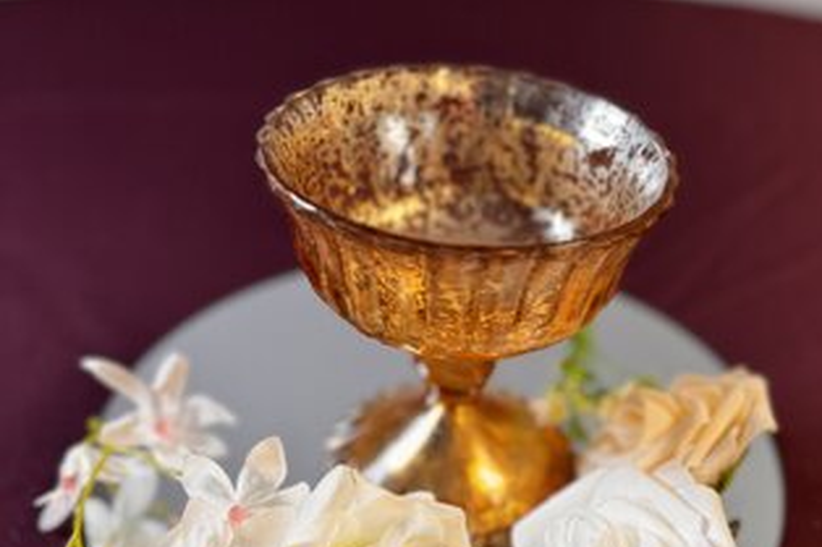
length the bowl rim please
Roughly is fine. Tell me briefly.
I make the bowl rim about 12 cm.
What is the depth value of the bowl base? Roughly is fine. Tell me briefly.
65 cm.
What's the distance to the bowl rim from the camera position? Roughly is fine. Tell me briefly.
Its depth is about 56 cm.
